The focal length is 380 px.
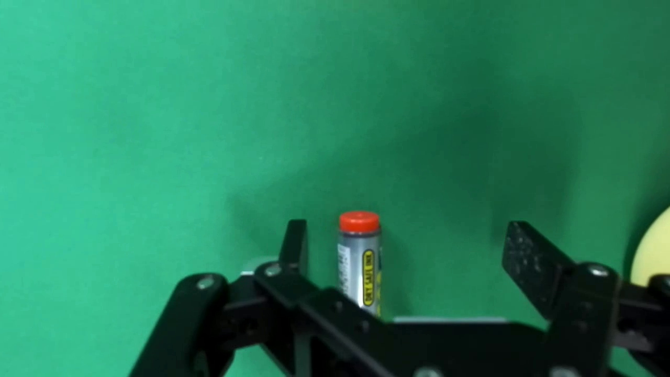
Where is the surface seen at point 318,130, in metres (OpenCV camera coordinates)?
(-0.008, -0.026, 0.165)

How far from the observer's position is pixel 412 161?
16.9cm

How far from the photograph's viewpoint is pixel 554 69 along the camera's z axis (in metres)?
0.166

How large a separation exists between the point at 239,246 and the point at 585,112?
16.4 centimetres

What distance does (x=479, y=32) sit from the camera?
161 mm

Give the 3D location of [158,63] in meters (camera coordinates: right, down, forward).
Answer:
(-0.073, -0.052, 0.157)

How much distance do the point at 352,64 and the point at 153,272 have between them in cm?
12.6

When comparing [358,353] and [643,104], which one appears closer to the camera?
[358,353]

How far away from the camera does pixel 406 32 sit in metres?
0.160

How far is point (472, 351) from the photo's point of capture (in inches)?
3.40

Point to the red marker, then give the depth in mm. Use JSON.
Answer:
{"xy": [358, 262], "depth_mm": 160}

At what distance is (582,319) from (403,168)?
0.311ft

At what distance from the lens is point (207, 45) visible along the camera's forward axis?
6.16 inches

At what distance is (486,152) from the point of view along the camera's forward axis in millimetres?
171

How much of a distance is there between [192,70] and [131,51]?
2.5 centimetres

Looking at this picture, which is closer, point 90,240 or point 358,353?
point 358,353

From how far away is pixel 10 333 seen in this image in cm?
17.3

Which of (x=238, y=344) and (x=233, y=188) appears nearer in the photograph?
(x=238, y=344)
